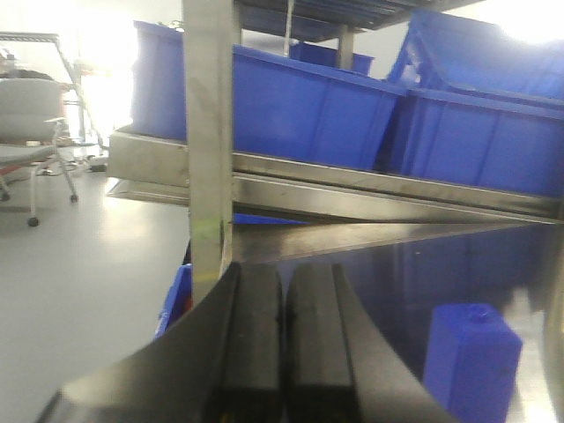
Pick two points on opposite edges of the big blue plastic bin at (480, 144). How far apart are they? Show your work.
True span ≈ 14.7 cm
Edge pixels: (474, 185), (487, 98)
Span in pixels = sqrt((487 - 474)^2 + (185 - 98)^2) = 88 px
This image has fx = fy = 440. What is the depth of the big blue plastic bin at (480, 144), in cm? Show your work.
Distance from the camera = focal length * true span / span in pixels = 440 * 14.7 / 88 = 73.5 cm
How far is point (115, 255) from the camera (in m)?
2.08
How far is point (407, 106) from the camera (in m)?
0.76
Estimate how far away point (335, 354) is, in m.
0.08
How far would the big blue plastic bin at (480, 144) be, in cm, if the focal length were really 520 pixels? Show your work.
Distance from the camera = focal length * true span / span in pixels = 520 * 14.7 / 88 = 86.9 cm
